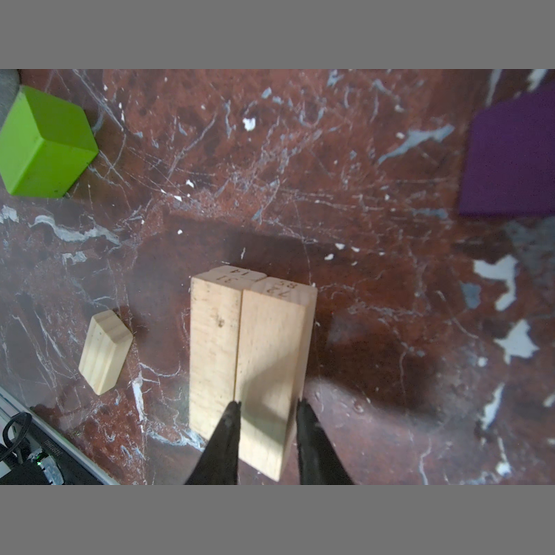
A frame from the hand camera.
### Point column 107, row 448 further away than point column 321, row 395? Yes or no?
yes

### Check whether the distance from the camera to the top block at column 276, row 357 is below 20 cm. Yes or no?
yes

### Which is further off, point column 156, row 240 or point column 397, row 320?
point column 156, row 240

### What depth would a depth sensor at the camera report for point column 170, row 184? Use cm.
about 12.8 cm

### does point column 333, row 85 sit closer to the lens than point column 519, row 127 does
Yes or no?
no

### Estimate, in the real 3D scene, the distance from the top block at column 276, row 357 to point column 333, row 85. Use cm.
about 9.8 cm

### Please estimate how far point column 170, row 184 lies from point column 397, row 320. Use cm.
about 12.9 cm

